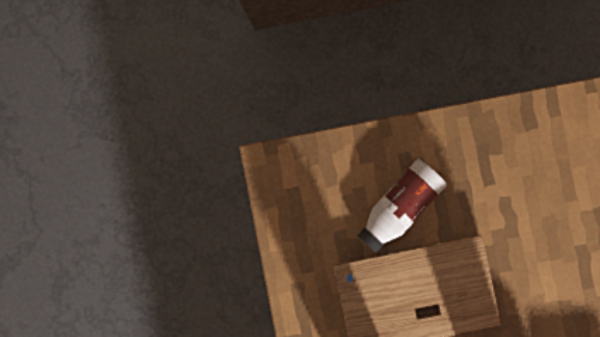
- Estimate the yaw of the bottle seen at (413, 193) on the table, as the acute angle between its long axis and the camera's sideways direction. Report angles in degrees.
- 48°
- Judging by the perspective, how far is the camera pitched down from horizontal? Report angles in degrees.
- 84°
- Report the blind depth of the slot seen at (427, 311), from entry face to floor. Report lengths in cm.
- 2.4 centimeters
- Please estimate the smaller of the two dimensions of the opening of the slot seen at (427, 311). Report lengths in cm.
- 1.3 centimeters
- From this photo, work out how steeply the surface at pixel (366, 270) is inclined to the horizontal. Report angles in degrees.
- 0°
